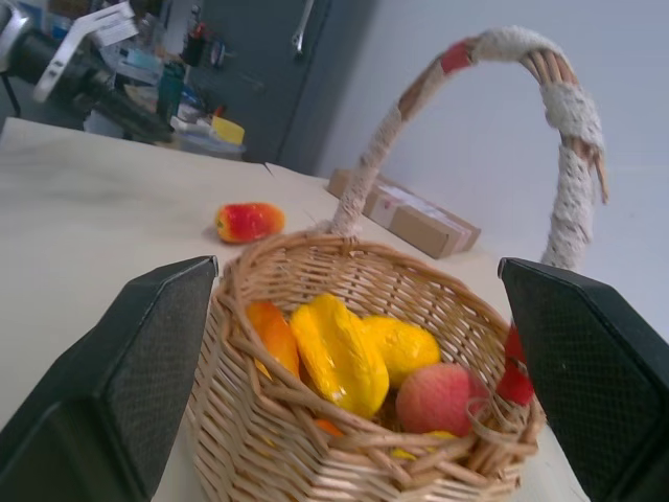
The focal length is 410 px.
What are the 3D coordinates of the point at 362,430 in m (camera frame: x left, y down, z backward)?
(-0.013, 0.069, -0.159)

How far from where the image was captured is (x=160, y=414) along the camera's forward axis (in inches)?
2.70

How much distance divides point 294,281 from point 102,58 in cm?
27.2

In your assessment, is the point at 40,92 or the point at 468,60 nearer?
the point at 468,60

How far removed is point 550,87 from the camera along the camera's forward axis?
0.168m

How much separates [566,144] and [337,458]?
0.489 feet

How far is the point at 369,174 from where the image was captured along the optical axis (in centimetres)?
29.7

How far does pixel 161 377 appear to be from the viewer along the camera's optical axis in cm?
6.9

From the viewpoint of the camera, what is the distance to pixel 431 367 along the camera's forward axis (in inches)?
11.29

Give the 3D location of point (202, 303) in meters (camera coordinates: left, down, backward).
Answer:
(0.029, 0.012, -0.093)

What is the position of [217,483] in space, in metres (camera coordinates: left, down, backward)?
(0.055, 0.117, -0.204)

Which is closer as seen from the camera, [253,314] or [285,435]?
[285,435]

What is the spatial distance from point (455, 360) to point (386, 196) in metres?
0.488

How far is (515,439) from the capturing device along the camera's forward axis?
0.161 metres

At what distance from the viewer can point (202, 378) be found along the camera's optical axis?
210 millimetres

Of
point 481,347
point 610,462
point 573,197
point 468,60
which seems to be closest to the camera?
point 610,462

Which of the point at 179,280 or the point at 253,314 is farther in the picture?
the point at 253,314

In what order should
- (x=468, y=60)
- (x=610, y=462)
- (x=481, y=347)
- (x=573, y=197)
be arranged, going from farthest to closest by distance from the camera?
(x=481, y=347) → (x=468, y=60) → (x=573, y=197) → (x=610, y=462)

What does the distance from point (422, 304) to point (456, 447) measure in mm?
184

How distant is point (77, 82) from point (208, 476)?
345 millimetres

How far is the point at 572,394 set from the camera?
0.073m

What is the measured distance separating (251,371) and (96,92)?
12.90 inches

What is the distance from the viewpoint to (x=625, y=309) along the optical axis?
68mm
